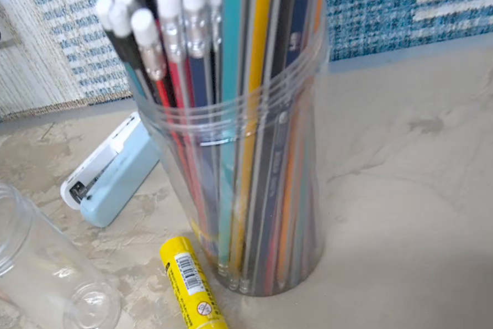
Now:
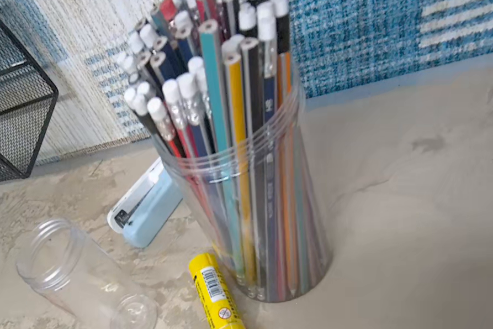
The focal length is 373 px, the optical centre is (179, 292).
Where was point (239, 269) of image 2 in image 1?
[223, 255]
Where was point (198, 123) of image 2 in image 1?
[201, 54]
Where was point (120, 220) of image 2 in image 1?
[76, 194]
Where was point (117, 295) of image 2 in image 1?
[72, 282]
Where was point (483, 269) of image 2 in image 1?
[490, 265]
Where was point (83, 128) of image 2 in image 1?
[30, 83]
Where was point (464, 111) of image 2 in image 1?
[463, 92]
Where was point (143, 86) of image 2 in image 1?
out of view
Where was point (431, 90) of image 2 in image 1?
[427, 68]
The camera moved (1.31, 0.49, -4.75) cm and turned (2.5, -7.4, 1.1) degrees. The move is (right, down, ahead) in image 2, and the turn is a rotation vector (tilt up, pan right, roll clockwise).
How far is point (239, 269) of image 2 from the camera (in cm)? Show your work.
Match in image 1: (223, 255)
Lens distortion: small
Without the rotation = (223, 255) rotated by (-2.5, 7.4, -1.1) degrees = (272, 269)
Parallax in x = 272 − 239 = 33 px
Pixels from centre = 272 − 179 = 93 px
Depth = (focal length × move right − pixels from centre × move ahead) / parallax = (373 × 1.31 − 93 × (-4.75)) / 33 = (488.63 − (-441.75)) / 33 = 930.38 / 33 = 28.2 cm
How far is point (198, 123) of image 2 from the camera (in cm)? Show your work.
Match in image 1: (201, 54)
Lens distortion: small, but non-square pixels can throw off triangulation
Depth by eye ≈ 16.9 cm
